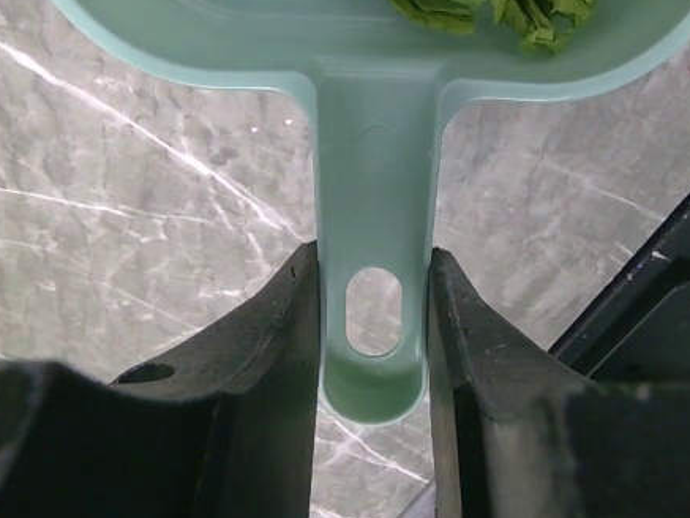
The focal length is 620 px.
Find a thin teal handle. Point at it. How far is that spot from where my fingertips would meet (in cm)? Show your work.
Where the fingertips would meet: at (382, 262), depth ≈ 14.9 cm
Thin teal handle: at (379, 120), depth ≈ 12.6 cm
Forward = object depth - fingertip depth = 12.6 - 14.9 = -2.3 cm
Right of the fingertips ≈ 0.0 cm
Down from the fingertips ≈ -3.1 cm
Total distance = sqrt(forward^2 + right^2 + down^2) = sqrt((-2.3)^2 + 0.0^2 + (-3.1)^2) = 3.9 cm
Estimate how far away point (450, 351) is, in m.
0.087
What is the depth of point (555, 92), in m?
0.122
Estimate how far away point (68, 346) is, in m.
0.238
